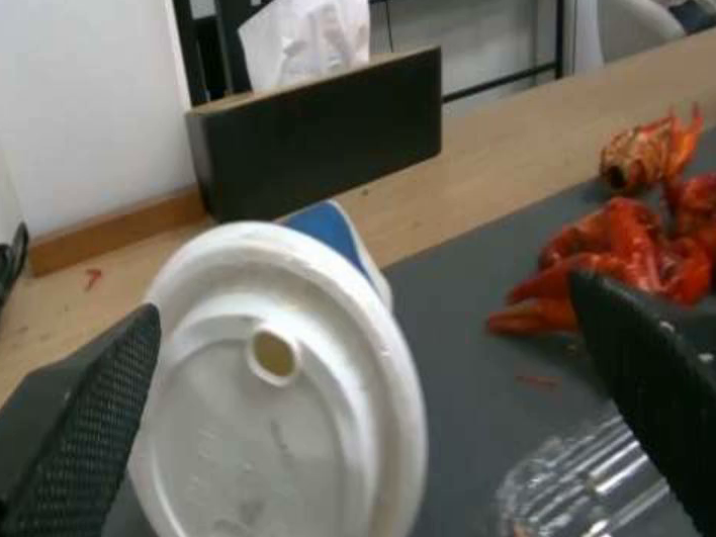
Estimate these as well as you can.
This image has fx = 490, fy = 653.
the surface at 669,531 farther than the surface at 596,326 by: 1.7 in
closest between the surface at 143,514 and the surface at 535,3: the surface at 143,514
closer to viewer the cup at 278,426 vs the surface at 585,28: the cup at 278,426
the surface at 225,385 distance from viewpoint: 4.8 in
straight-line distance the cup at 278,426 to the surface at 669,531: 4.8 in
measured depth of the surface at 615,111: 20.0 in
